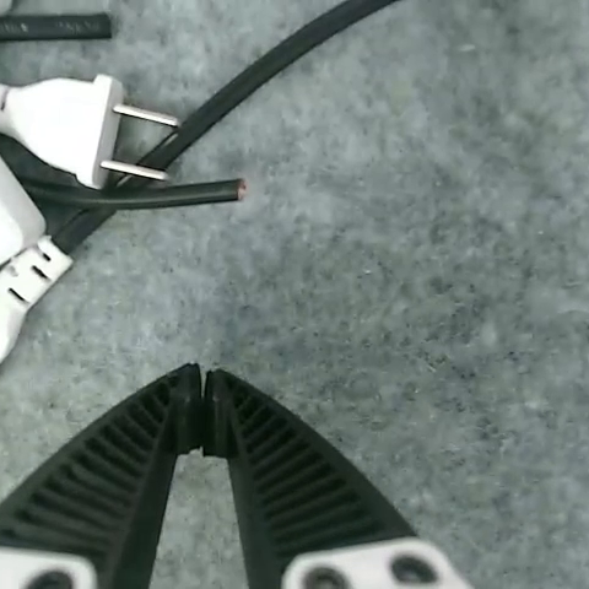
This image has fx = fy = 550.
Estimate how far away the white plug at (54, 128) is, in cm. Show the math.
Physical size ≈ 1.9 cm
Opposite edges: (38, 157), (82, 81)
Apparent size = √((82 - 38)² + (157 - 81)²) = 88 px
Depth = focal length · physical size / apparent size = 550 · 1.9 / 88 = 11.9 cm
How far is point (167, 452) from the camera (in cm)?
10.8
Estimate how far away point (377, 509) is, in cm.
8.7
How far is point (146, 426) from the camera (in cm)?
10.9
